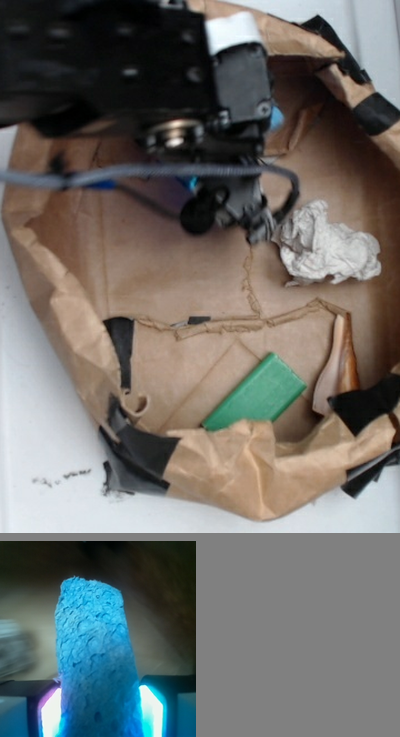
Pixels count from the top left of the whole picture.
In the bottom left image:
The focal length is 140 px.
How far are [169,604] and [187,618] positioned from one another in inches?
0.77

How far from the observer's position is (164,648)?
109 mm

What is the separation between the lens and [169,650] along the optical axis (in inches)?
4.29

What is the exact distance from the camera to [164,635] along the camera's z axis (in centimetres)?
11.0

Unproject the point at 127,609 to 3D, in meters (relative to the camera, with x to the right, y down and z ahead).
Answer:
(0.024, -0.024, 0.108)

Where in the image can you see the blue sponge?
(94, 659)

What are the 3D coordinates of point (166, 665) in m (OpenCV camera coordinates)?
(0.055, 0.021, 0.108)

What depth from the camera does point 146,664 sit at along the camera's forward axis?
0.11m

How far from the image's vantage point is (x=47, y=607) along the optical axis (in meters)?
0.11

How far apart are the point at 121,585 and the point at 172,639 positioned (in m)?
0.06

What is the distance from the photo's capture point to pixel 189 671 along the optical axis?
4.25 inches

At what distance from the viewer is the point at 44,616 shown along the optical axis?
0.11 metres

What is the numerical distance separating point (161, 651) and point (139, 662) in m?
0.02

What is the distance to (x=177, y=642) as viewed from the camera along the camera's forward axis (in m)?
0.11

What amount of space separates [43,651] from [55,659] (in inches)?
0.48
